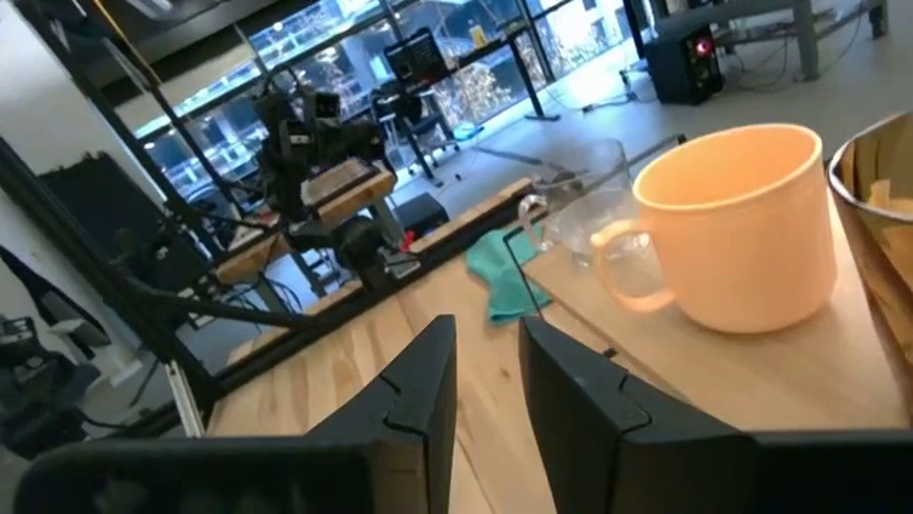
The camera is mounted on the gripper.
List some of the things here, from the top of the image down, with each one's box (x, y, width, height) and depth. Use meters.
1. black computer tower: [645, 27, 80, 79], 3.279 m
2. black desk: [458, 27, 103, 94], 4.627 m
3. orange mug: [591, 124, 245, 209], 0.208 m
4. wooden board: [409, 178, 122, 75], 0.994 m
5. wooden board: [525, 211, 384, 219], 0.214 m
6. teal cloth: [466, 230, 85, 94], 0.794 m
7. wooden board: [208, 257, 400, 257], 0.437 m
8. wooden board: [228, 280, 133, 84], 0.953 m

